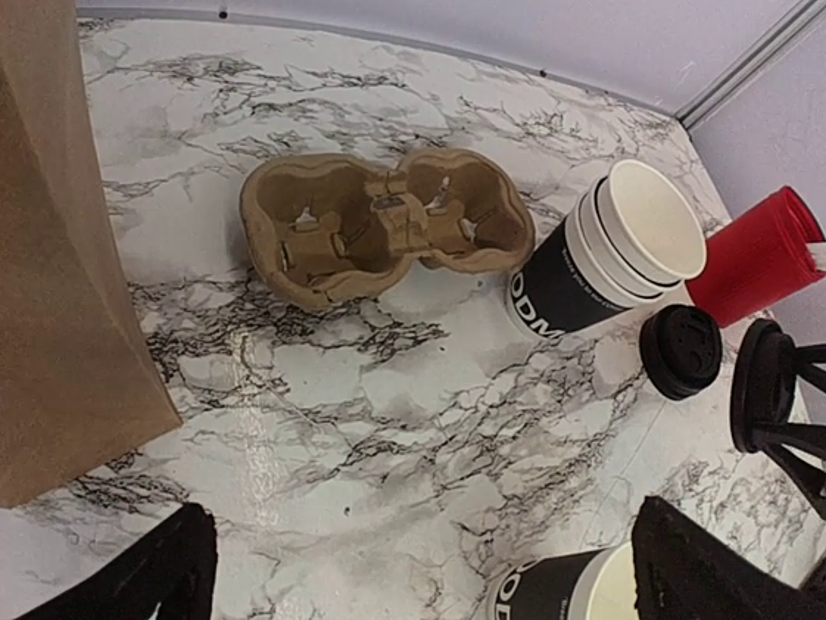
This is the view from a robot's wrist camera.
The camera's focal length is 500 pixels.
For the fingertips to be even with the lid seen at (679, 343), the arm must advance 286 mm.
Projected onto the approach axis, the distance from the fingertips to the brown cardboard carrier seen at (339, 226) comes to 276 mm.
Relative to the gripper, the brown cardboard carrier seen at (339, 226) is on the left.
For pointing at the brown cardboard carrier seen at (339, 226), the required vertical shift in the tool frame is down.
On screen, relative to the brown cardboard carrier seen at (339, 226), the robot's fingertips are lower.
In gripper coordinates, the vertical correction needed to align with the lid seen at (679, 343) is 140 mm down.
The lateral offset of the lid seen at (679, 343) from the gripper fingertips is 237 mm to the right.
